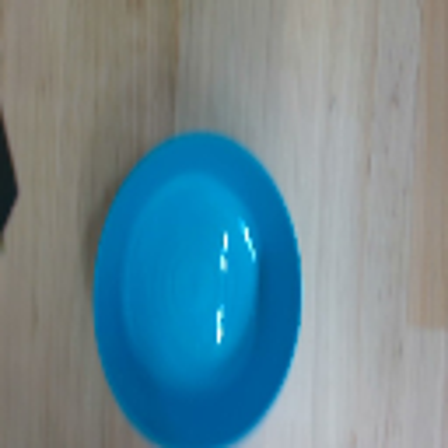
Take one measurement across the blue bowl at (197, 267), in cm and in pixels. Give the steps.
Physical size ≈ 12.7 cm
Opposite edges: (96, 290), (299, 290)
Size in the image = 299 - 96 = 203 px
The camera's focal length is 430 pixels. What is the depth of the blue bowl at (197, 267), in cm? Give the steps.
Distance from the camera = focal length × physical size / size in the image = 430 × 12.7 / 203 = 26.9 cm
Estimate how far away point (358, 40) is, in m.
0.30
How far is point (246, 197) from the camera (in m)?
0.28
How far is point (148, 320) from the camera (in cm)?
27.7
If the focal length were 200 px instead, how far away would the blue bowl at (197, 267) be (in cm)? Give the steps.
Distance from the camera = focal length × physical size / size in the image = 200 × 12.7 / 203 = 12.5 cm
